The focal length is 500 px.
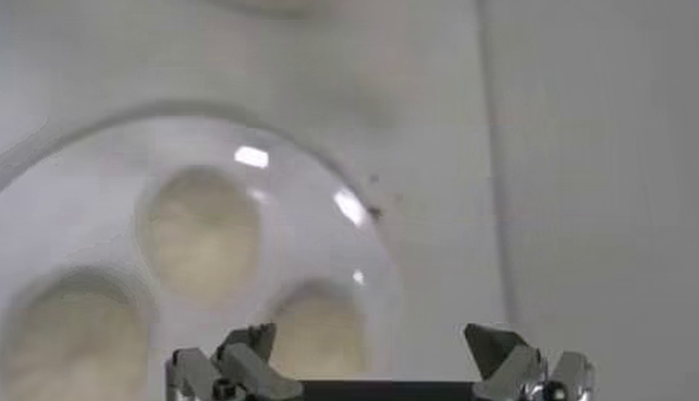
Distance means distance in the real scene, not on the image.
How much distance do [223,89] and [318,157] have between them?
0.281 ft

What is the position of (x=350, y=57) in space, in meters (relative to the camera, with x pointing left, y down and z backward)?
(-0.001, -0.120, -0.423)

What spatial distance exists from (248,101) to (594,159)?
0.314 metres

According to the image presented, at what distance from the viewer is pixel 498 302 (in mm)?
455

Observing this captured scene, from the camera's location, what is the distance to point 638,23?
0.431m

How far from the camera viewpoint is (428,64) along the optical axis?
18.09 inches

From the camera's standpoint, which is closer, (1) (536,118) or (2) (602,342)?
(2) (602,342)

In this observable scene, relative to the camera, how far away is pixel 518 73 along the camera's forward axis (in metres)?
0.511

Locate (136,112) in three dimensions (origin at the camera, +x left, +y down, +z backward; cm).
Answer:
(13.6, -5.6, -32.0)

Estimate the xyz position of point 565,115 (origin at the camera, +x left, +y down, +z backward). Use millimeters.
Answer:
(-212, -83, -491)

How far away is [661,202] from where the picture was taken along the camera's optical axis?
0.406 meters

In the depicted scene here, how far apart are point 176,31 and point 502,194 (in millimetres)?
316

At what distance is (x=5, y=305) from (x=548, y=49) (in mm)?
506

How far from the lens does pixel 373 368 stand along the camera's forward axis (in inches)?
15.19

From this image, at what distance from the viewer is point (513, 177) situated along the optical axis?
1.595 feet

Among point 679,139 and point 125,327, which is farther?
point 679,139

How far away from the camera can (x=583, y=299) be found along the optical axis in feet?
1.508

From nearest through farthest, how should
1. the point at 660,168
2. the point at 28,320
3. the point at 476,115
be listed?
the point at 28,320, the point at 660,168, the point at 476,115

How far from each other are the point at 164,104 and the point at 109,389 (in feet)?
0.604

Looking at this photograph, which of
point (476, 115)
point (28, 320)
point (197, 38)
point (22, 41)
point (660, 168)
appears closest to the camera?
point (28, 320)

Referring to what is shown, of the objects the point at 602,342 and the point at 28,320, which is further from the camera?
the point at 602,342

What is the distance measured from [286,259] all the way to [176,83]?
14.8cm

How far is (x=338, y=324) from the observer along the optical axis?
378mm
